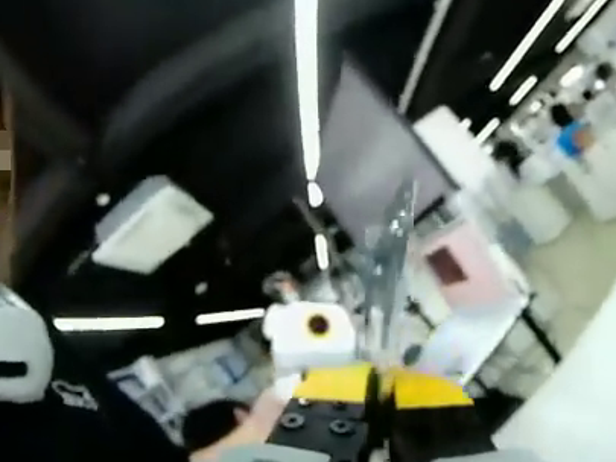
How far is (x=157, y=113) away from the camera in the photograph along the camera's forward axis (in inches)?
80.18

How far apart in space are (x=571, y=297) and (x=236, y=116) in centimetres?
304.9

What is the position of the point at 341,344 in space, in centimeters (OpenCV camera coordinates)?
(2.6, 9.8, 26.7)

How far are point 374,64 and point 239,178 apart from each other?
6.148 feet

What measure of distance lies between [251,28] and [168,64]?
2.087 ft

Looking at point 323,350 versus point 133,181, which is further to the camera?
point 133,181

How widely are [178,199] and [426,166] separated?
2.290 meters

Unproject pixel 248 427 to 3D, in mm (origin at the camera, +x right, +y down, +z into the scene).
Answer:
(-71, 197, 282)

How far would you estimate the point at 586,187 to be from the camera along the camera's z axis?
2031 millimetres

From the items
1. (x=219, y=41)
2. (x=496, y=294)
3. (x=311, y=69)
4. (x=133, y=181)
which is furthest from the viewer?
(x=133, y=181)

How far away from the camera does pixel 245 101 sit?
98.26 inches

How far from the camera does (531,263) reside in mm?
2997

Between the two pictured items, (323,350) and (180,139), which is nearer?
(323,350)

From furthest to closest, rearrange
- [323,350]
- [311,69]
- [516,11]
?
1. [516,11]
2. [311,69]
3. [323,350]

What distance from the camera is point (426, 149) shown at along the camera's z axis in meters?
0.540

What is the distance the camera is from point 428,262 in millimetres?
904

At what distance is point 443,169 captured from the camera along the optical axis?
0.532m

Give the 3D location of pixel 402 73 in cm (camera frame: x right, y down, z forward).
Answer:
(106.1, -191.0, 344.4)

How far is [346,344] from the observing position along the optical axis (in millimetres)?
268

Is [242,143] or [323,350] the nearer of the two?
[323,350]

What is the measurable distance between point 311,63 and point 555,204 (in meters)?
2.991

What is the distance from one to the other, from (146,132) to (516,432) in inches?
100.10

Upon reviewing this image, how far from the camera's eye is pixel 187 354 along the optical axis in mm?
5450
